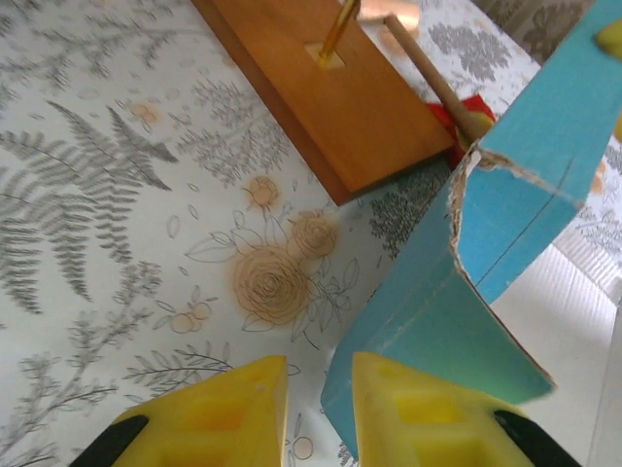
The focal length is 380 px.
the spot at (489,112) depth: 0.34 meters.
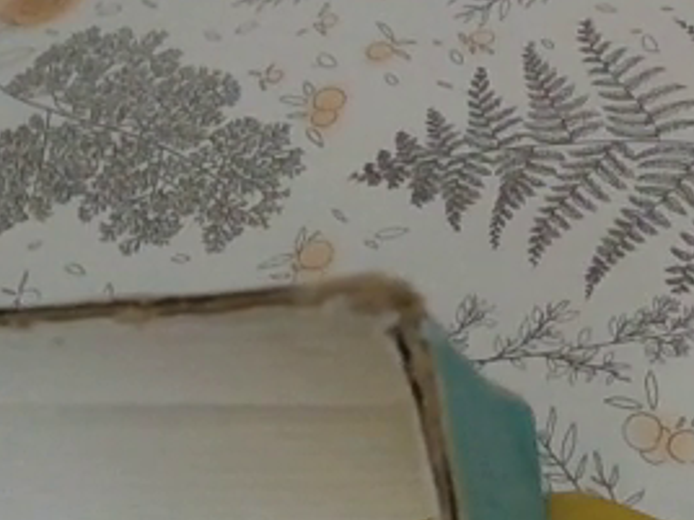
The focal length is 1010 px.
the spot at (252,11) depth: 0.36 meters.
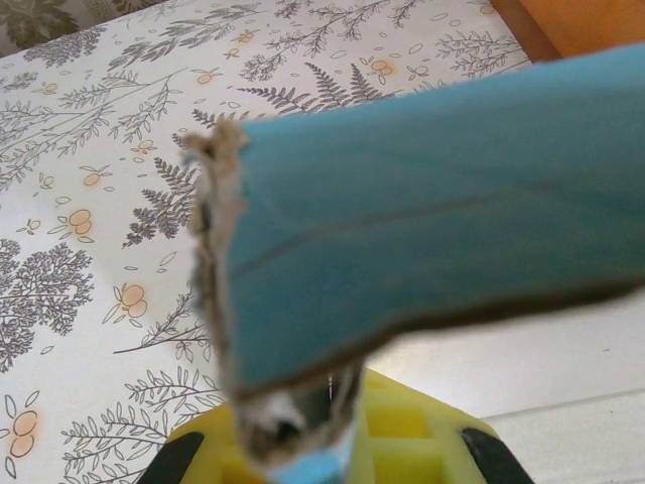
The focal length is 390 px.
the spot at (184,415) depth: 0.15 meters.
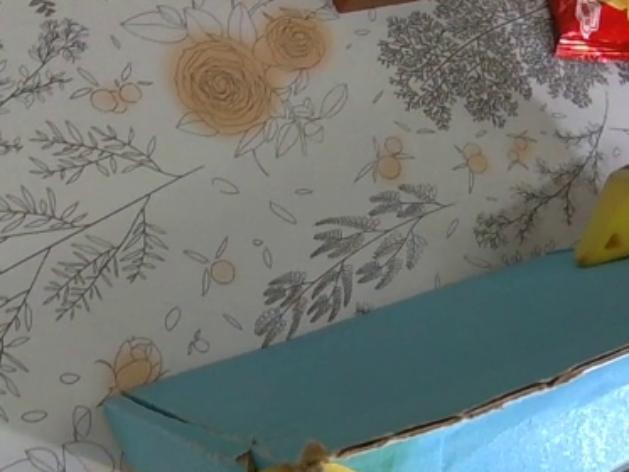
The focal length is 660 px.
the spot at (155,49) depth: 0.26 meters.
